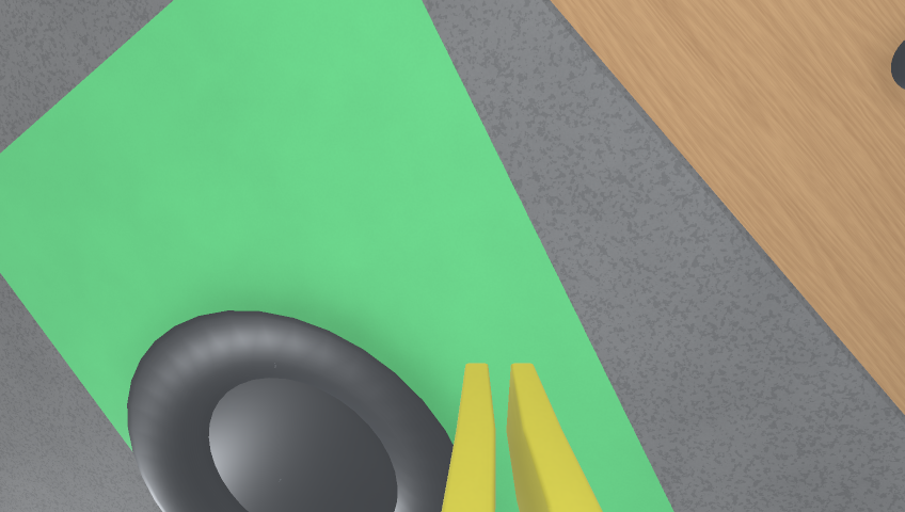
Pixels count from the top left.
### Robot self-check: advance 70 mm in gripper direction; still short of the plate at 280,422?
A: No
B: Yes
B: Yes

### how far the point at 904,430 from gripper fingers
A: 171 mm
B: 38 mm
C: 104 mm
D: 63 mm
A: 171 mm

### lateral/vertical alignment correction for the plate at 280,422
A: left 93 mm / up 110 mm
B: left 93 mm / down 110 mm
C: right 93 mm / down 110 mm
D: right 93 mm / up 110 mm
B: left 93 mm / down 110 mm

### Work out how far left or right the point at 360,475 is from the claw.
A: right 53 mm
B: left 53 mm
B: left 53 mm

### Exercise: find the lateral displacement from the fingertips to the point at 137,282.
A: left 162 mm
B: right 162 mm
A: left 162 mm

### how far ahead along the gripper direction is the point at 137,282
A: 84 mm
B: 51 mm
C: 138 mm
C: 138 mm

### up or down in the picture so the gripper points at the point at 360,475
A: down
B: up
A: down

